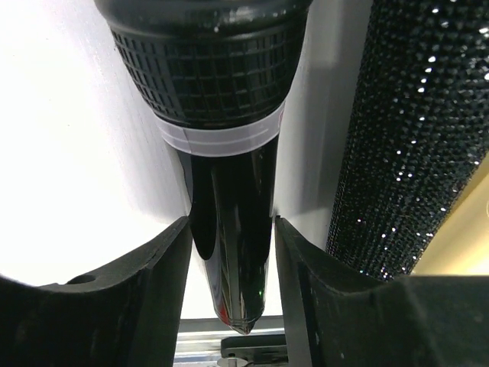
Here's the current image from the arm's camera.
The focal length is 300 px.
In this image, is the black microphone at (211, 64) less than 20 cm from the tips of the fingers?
yes

